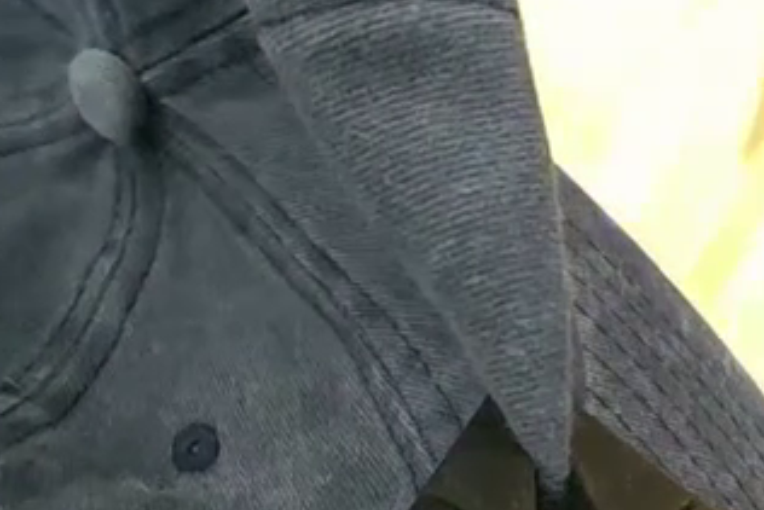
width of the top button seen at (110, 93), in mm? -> approximately 16 mm
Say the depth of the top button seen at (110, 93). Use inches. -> approximately 5.5 in
